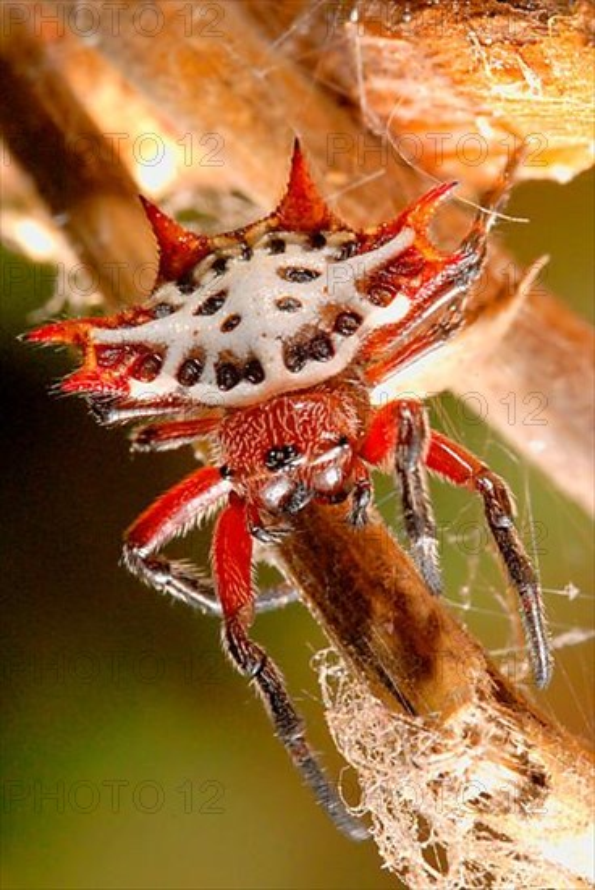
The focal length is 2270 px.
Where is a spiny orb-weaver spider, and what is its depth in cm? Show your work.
Position in the image: (290, 405)
Endpoints: (295, 148), (348, 832)
Size in the image = sqrt((348 - 295)^2 + (832 - 148)^2) = 686 px
Actual size: about 1.7 cm
Distance = focal length * actual size / size in the image = 2270 * 1.7 / 686 = 5.6 cm
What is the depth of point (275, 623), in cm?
6.9
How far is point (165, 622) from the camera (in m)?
0.071
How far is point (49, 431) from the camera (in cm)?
7.2
